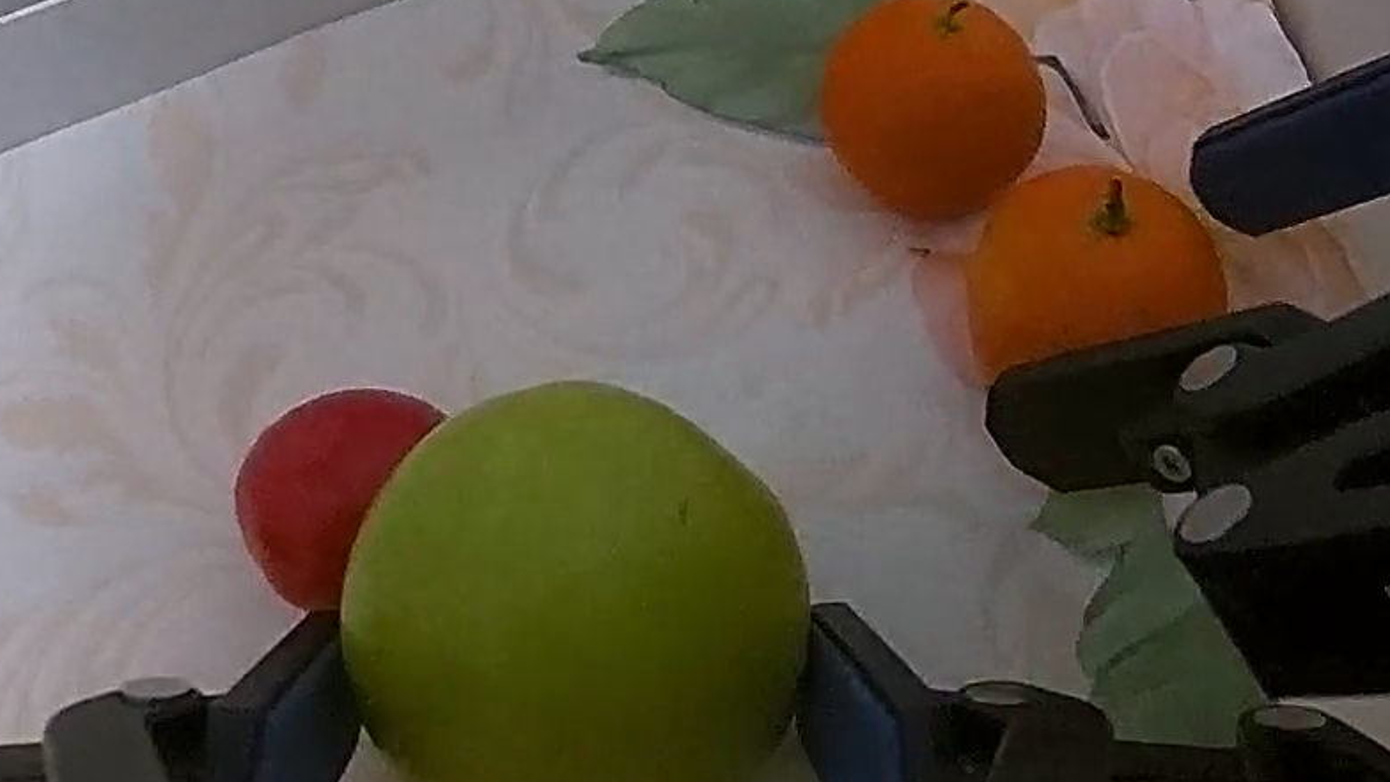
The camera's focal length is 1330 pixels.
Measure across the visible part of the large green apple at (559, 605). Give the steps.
Real size ~ 4.8 cm
Opposite edges: (404, 458), (741, 778)
Apparent size = sqrt((741 - 404)**2 + (778 - 458)**2) = 465 px
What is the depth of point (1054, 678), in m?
0.16
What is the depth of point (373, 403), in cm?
17.8
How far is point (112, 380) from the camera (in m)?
0.22
